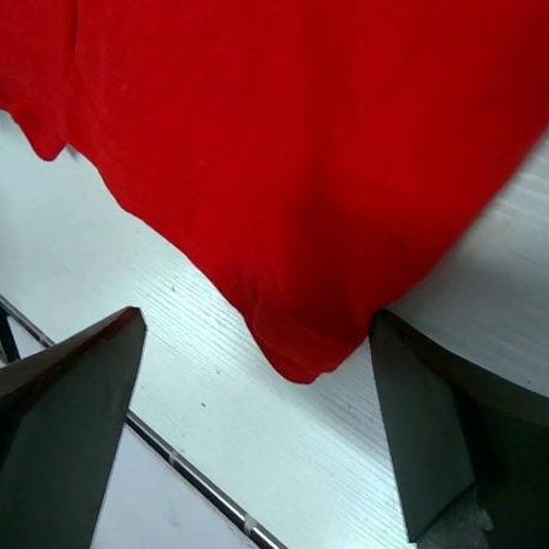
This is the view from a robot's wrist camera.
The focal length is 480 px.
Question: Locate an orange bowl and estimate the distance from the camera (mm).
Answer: I don't see an orange bowl.

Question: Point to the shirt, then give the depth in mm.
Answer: (313, 126), 130 mm

